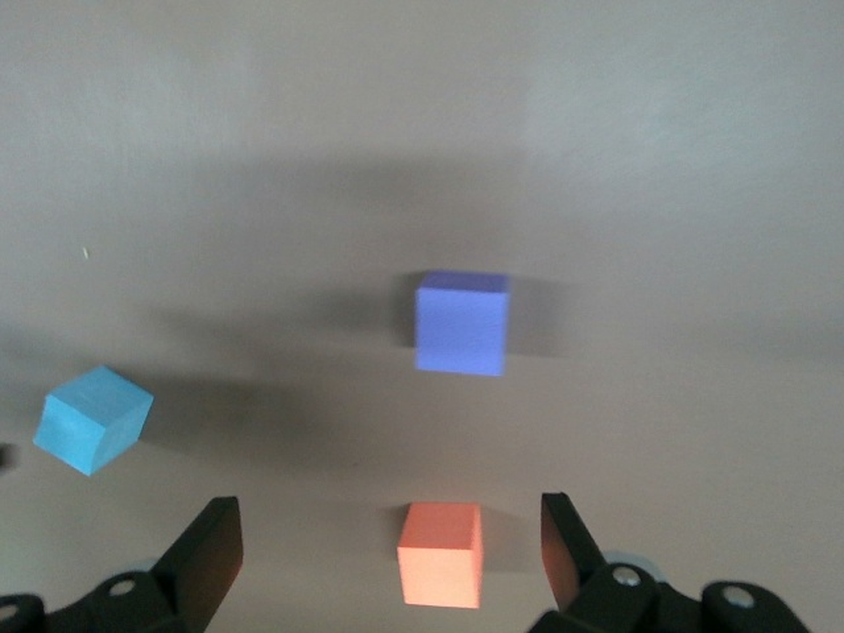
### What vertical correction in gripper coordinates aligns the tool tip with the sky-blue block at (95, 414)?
You'd move 56 mm down.

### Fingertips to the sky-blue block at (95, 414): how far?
394 mm away.

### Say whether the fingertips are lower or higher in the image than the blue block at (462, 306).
In the image, the fingertips appear lower than the blue block at (462, 306).

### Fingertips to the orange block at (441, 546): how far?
282 mm away.

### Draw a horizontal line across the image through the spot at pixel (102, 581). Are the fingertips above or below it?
In the image, the fingertips are above the spot at pixel (102, 581).

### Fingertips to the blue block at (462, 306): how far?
193 mm away.

